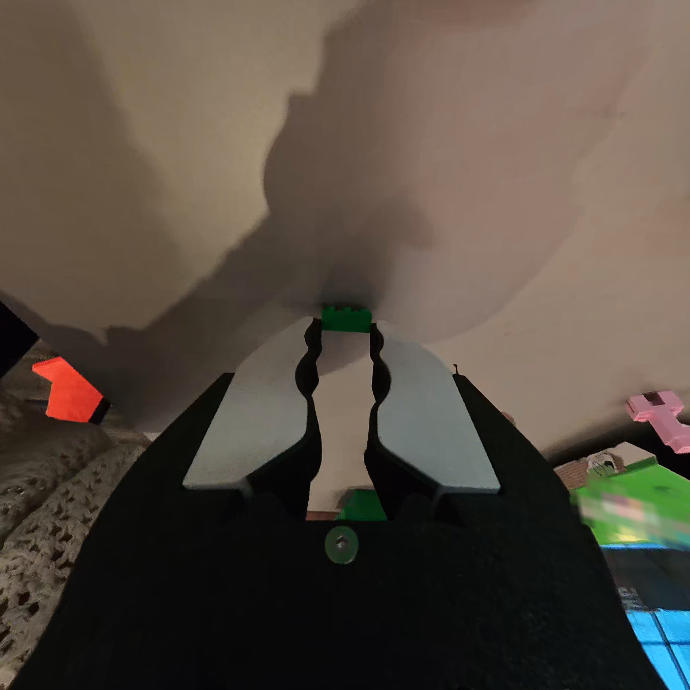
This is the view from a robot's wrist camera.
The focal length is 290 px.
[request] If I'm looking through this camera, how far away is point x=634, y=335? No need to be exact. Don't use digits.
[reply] Sixteen centimetres.
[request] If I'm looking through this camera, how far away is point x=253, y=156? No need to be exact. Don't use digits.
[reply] Nine centimetres.
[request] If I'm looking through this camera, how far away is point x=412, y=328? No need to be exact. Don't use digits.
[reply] Sixteen centimetres.
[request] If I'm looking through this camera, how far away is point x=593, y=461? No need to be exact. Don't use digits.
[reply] Twenty-seven centimetres.
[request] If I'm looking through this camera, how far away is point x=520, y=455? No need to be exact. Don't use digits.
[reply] Seven centimetres.
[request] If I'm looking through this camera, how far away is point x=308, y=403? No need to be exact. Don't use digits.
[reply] Eight centimetres.
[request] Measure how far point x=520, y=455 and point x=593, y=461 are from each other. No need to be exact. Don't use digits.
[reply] Twenty-nine centimetres.
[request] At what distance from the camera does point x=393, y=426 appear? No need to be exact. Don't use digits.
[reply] Eight centimetres.
